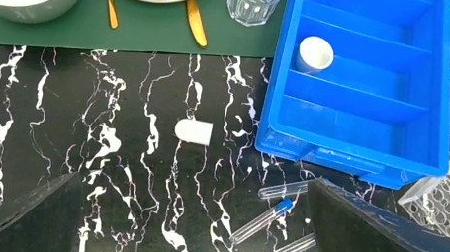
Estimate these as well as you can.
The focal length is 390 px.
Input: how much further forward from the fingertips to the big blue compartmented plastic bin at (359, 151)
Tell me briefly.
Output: Something like 6.5 inches.
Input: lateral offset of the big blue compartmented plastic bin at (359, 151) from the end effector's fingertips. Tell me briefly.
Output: 6.5 inches to the right, approximately.
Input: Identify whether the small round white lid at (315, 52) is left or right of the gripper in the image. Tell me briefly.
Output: My answer: right.
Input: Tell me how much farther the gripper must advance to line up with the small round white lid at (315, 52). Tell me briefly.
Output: Something like 12.3 inches.
